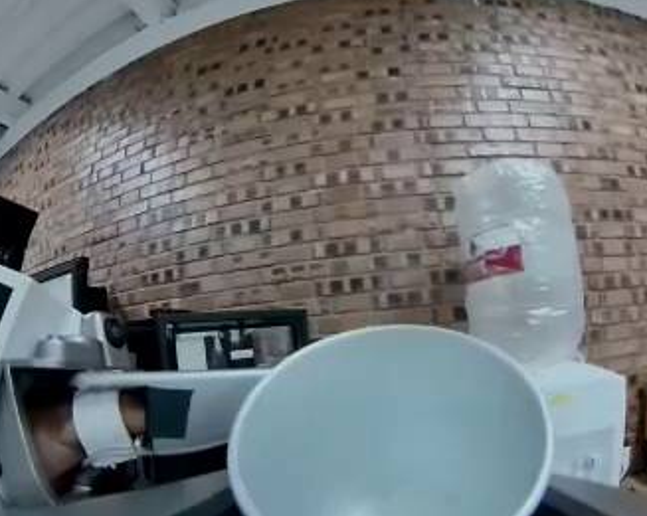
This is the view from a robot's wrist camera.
Measured from the camera, the surface at [646, 172] is 73.5 cm away.
The scene depth at the dispenser @ [594, 410] is 34.8 cm.
In this image, the depth of the surface at [210, 291] is roughly 106.3 cm.
